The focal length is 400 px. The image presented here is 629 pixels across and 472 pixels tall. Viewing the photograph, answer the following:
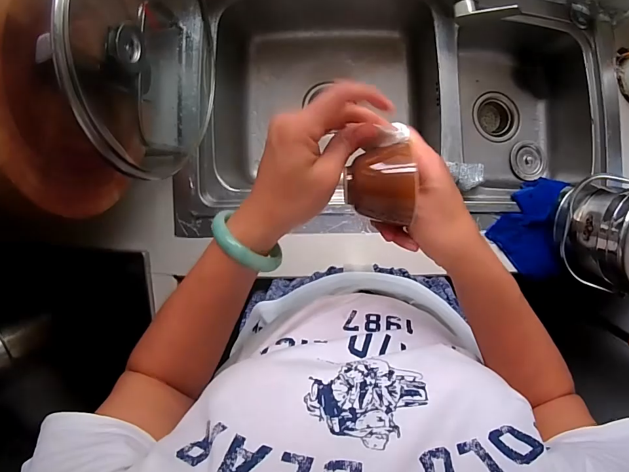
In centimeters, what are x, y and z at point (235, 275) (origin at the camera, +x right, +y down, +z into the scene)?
(-6.6, 3.3, 33.0)

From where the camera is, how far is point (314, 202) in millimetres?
288

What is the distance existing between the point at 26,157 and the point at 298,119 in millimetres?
273

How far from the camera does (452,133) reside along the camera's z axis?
0.612 metres

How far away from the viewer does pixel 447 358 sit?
28.4 centimetres

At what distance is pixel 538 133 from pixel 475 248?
628 millimetres

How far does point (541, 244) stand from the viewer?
597 millimetres

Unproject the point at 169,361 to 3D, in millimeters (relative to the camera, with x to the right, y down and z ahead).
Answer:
(-134, 115, 340)

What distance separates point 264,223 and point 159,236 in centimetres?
42.4

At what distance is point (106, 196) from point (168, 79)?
225 millimetres

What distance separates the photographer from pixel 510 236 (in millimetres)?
604

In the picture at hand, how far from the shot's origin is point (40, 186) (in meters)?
0.335

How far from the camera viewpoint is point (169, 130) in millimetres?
584

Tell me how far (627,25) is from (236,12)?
797 mm

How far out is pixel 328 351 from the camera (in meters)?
0.308

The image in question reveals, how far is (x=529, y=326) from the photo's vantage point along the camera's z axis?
12.27 inches

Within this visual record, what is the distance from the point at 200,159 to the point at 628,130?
31.10 inches

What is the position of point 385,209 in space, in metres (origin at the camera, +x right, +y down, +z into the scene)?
(0.055, -0.021, 0.307)

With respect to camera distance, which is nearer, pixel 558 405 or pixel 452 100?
pixel 558 405
